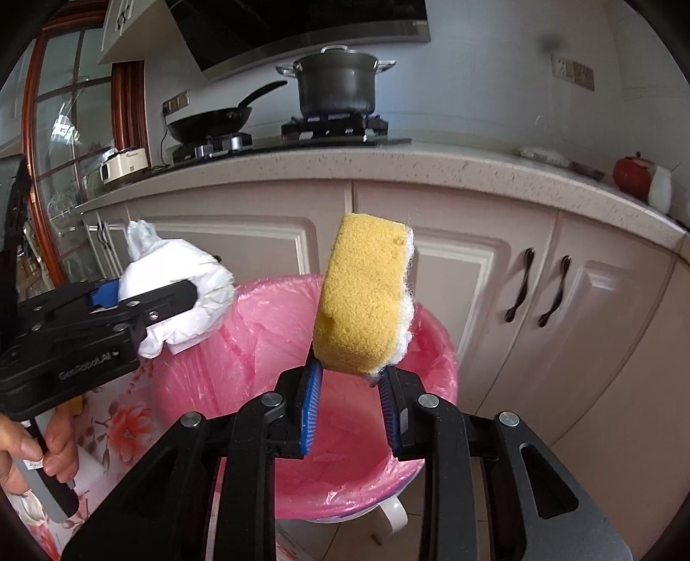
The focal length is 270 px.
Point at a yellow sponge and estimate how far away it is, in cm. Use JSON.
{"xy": [365, 312], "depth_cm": 8.4}
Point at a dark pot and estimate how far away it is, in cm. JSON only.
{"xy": [336, 77], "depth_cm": 45.2}
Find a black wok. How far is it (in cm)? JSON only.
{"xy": [190, 129], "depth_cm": 61.4}
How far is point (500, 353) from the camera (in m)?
0.418
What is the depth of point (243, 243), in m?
0.491
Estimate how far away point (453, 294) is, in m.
0.392
